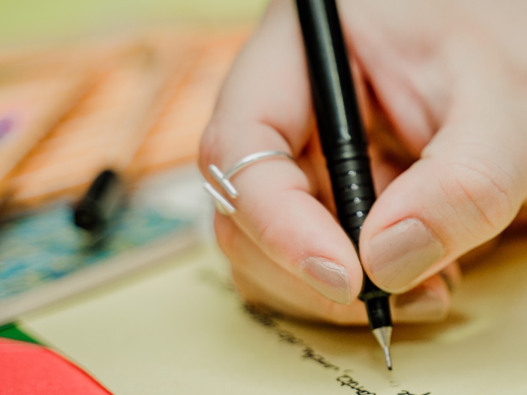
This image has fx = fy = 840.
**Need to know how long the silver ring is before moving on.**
2 cm

